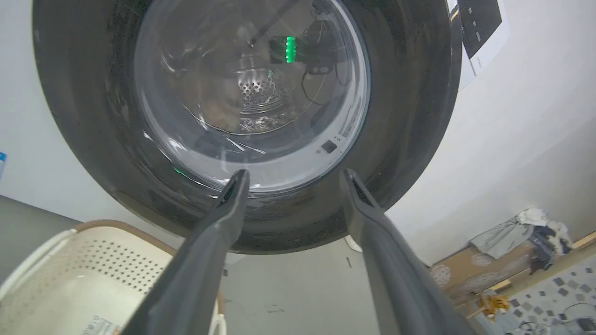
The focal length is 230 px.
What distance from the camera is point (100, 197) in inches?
16.26

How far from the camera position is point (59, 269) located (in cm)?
35.4

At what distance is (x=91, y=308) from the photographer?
402 millimetres

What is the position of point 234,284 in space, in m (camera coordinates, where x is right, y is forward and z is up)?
(-0.189, 0.680, -0.367)

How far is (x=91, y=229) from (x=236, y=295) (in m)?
0.44

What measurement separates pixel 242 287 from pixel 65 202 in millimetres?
499

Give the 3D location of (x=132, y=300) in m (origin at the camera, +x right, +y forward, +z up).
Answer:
(-0.340, 0.453, -0.285)

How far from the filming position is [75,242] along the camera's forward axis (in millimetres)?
341

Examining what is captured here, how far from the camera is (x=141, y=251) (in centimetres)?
41.6

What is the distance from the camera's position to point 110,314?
41.6cm

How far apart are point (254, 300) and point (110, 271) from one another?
0.41 metres

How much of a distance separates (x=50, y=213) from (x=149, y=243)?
21.3 cm

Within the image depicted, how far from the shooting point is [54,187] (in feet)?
1.25

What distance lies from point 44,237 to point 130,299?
8.03 inches

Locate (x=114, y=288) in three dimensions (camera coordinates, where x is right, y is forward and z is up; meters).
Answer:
(-0.366, 0.439, -0.253)

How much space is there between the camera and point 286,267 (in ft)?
2.89

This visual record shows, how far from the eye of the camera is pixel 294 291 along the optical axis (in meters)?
0.84
